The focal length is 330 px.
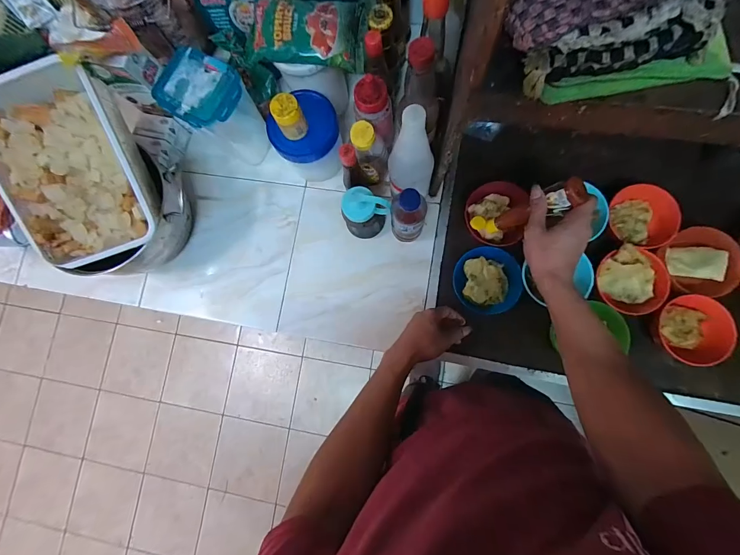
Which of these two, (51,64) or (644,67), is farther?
(51,64)

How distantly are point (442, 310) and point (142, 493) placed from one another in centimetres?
164.7

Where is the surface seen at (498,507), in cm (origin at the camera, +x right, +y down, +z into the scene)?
(10.4, 18.7, 26.9)

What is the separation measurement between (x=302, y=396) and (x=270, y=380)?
161 millimetres

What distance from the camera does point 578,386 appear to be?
388mm

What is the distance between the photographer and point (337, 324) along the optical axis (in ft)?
2.142

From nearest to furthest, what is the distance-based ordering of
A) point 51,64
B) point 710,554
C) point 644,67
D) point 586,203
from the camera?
point 710,554 < point 644,67 < point 586,203 < point 51,64

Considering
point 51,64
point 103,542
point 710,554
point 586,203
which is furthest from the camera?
point 103,542

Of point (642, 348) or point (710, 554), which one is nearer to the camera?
point (710, 554)

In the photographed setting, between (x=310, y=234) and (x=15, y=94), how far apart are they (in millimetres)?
521

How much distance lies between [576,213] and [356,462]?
0.436 meters

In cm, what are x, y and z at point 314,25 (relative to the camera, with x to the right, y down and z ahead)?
(-8.6, -38.6, 50.6)

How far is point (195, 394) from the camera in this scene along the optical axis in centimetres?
144.9

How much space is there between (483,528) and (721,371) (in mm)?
595

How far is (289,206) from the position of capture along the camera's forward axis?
675 mm

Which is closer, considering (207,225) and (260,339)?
(207,225)

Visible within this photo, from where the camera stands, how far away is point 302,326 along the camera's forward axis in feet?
2.145

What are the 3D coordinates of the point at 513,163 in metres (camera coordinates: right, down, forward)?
(0.290, -0.230, 0.667)

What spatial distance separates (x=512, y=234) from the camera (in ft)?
1.989

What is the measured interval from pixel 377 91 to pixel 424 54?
0.447ft

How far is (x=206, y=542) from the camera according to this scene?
53.01 inches

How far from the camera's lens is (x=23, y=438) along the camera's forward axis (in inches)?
62.42

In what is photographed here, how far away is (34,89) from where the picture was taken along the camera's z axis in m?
0.550
